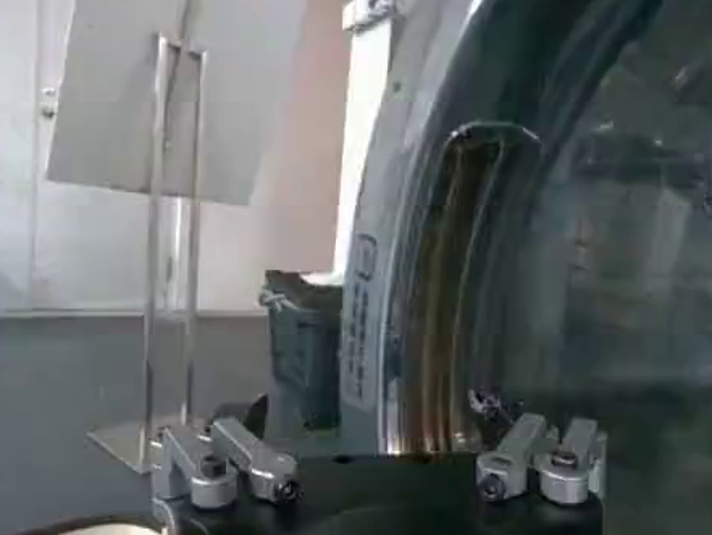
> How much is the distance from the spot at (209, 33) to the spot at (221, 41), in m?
0.04
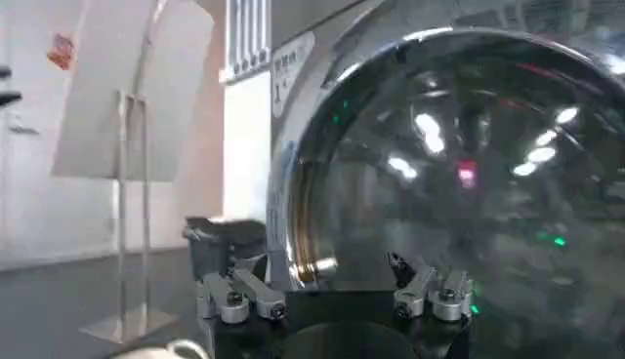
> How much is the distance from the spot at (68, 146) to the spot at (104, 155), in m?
0.14
